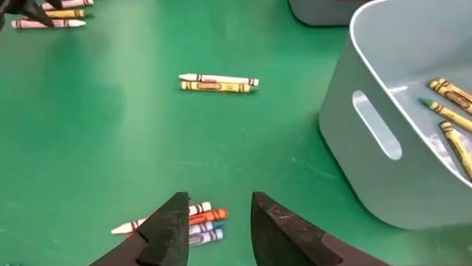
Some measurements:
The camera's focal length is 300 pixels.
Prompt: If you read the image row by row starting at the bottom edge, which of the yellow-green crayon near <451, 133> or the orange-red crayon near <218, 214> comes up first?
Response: the orange-red crayon

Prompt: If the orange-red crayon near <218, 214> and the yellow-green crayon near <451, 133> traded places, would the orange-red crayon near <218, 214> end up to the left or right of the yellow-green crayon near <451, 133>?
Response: right

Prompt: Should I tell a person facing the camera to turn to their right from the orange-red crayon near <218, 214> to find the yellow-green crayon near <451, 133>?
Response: no

